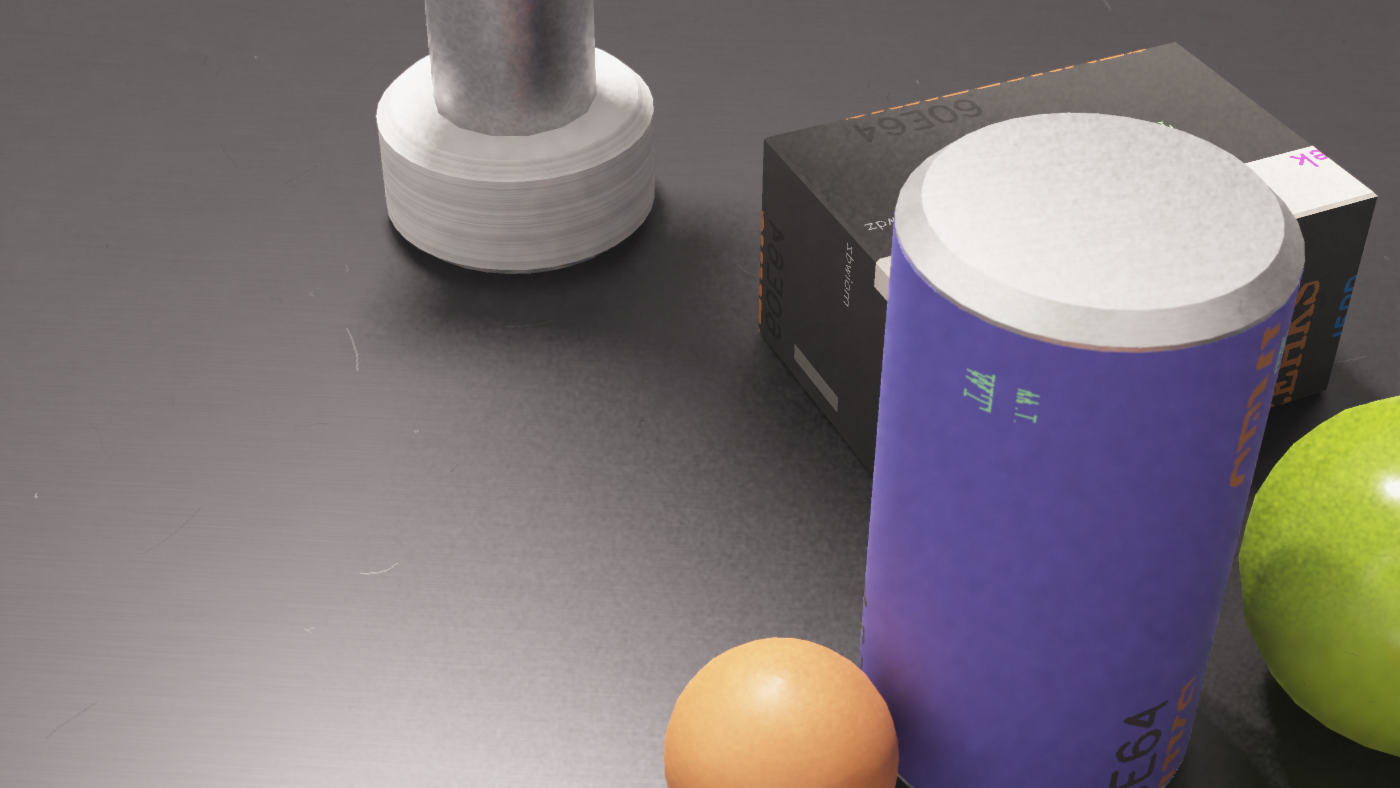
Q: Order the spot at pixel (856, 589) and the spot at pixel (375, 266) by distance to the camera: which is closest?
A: the spot at pixel (856, 589)
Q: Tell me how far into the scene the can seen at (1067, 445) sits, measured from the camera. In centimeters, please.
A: 30.4 cm
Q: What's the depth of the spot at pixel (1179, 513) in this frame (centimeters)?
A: 31.6 cm
